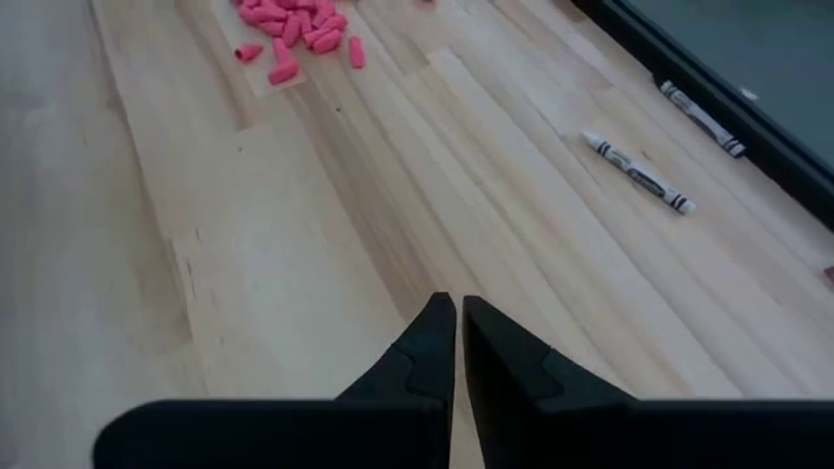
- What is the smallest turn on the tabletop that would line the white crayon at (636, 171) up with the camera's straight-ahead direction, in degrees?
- 42 deg
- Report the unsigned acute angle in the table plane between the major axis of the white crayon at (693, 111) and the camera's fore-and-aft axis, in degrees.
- 29 deg
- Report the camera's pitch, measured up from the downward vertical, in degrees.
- 29 deg
